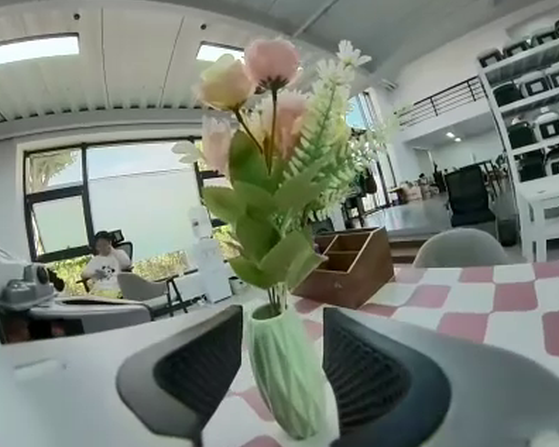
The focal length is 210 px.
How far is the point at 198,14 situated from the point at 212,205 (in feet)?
6.841

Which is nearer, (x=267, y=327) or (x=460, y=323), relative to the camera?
(x=267, y=327)

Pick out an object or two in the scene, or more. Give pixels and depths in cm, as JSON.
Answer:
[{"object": "flowers", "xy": [267, 144], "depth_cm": 12.7}, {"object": "green vase", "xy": [288, 372], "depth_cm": 13.8}]

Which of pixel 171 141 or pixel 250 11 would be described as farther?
pixel 171 141

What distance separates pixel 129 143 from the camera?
2747 mm

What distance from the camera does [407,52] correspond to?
6.937 feet

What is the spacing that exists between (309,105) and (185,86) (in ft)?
10.261

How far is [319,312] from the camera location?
385 mm

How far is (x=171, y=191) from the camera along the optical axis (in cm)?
311.0

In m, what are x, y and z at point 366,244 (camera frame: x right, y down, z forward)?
(0.164, 0.042, 0.387)

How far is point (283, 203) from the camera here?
12.6 centimetres

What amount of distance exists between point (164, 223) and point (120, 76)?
2.080 metres

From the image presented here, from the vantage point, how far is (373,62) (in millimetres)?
2531

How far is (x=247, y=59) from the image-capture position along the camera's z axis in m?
0.107

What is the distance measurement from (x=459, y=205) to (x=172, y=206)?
3.966 meters

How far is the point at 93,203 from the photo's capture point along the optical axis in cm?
242.5

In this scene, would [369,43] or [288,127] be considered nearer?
[288,127]

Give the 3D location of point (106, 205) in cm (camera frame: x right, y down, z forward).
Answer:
(-245.0, -21.3, 253.8)
